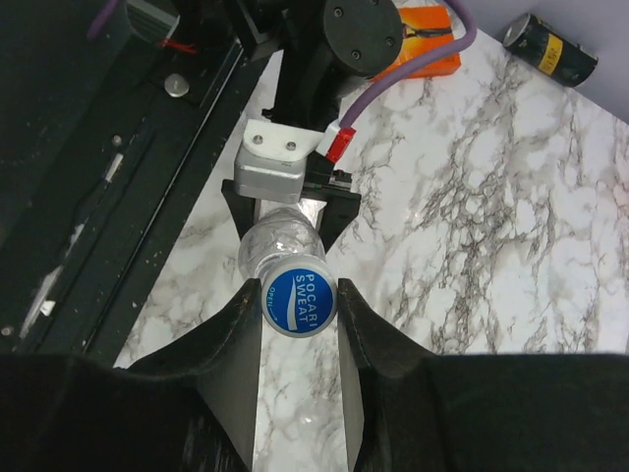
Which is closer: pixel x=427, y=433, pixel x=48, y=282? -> pixel x=427, y=433
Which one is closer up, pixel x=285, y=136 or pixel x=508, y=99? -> pixel x=285, y=136
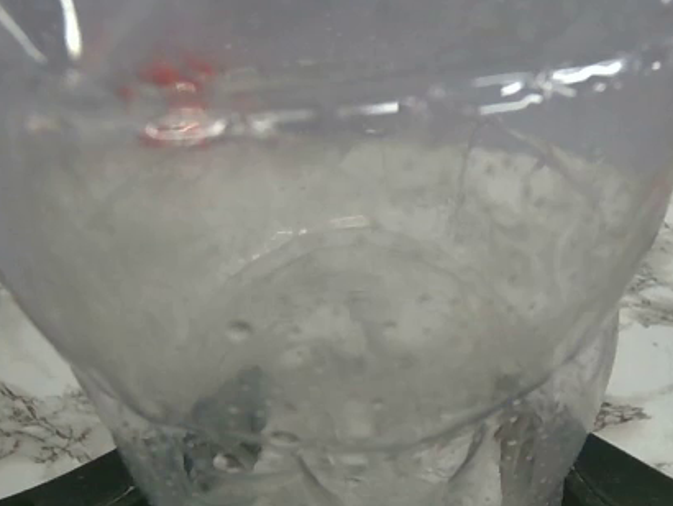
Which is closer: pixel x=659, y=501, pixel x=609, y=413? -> pixel x=659, y=501
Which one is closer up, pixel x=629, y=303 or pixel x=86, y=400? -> pixel x=86, y=400
